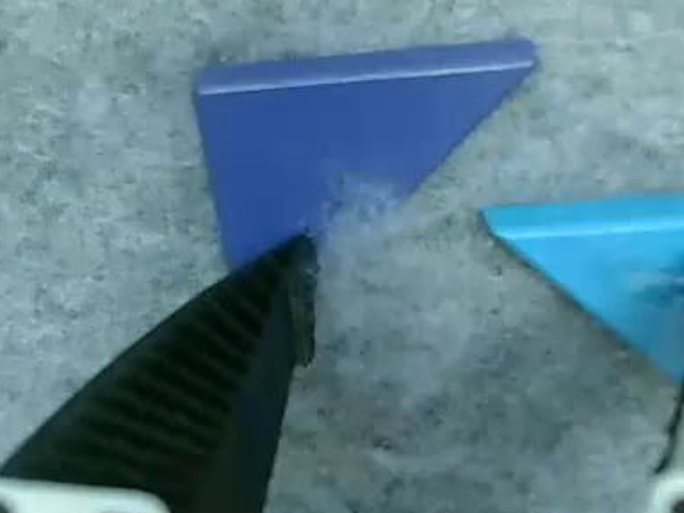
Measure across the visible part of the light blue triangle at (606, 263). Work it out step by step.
Actual size ≈ 2.0 cm
Edges: (576, 301), (662, 194)
Size in the image = √((662 − 576)² + (301 − 194)²) = 137 px
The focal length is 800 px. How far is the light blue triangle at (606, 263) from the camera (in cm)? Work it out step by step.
Depth = focal length × actual size ÷ size in the image = 800 × 2.0 ÷ 137 = 11.7 cm
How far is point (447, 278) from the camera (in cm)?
12.9
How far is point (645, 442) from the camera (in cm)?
14.0
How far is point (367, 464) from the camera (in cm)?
14.3
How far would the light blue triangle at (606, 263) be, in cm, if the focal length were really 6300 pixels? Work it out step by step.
Depth = focal length × actual size ÷ size in the image = 6300 × 2.0 ÷ 137 = 92.0 cm
